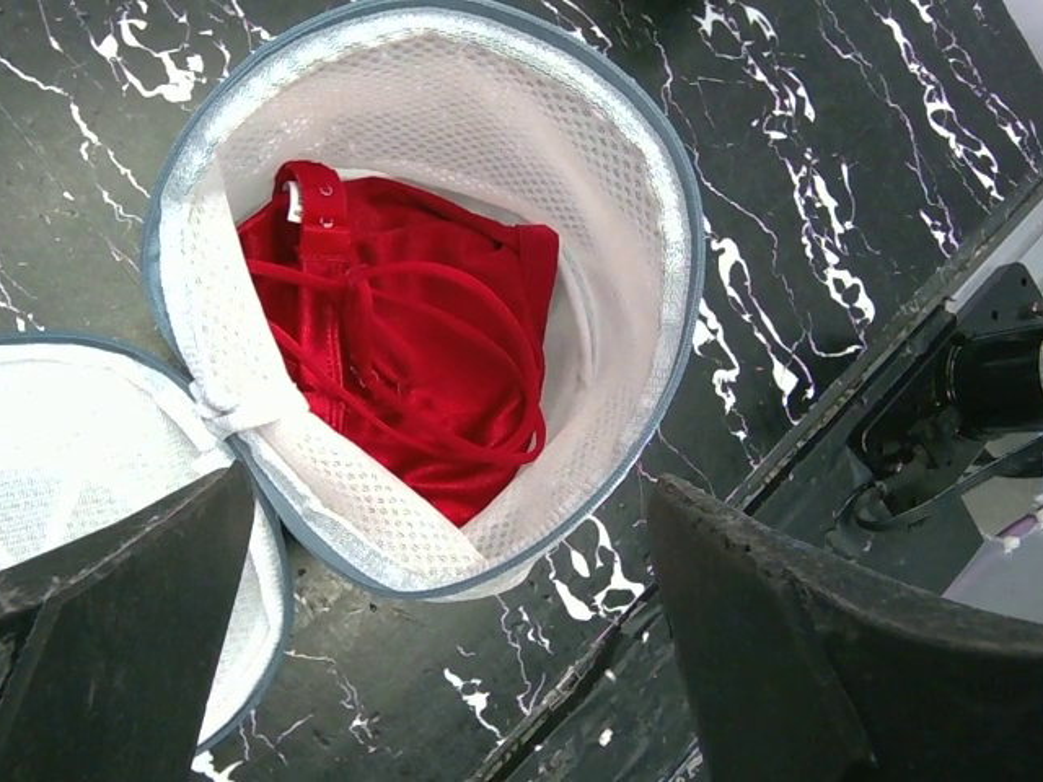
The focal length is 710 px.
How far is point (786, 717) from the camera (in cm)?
8.6
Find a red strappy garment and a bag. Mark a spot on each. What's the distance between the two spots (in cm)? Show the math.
Red strappy garment: at (429, 359), depth ≈ 26.6 cm
Bag: at (657, 180), depth ≈ 19.4 cm
Difference across the image ≈ 8.0 cm
Depth difference = 26.6 - 19.4 = 7.2 cm
Straight-line distance = √(difference across the image² + depth difference²) = √(8.0² + 7.2²) = 10.8 cm
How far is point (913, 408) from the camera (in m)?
0.419
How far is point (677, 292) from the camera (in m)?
0.195
